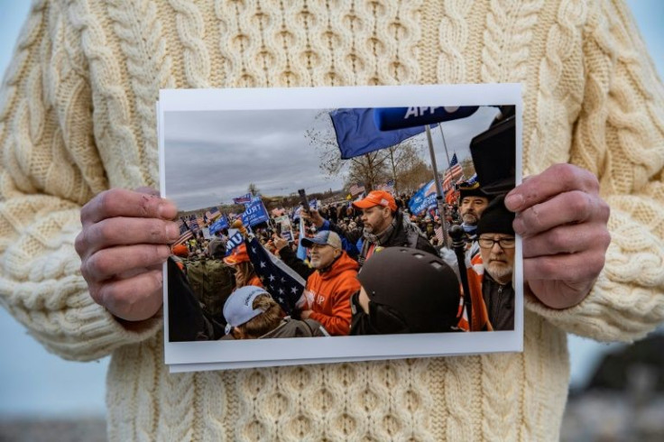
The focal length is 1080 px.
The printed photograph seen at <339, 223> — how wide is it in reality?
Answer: about 22.5 cm
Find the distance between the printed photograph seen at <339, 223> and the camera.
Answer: about 73.1 cm
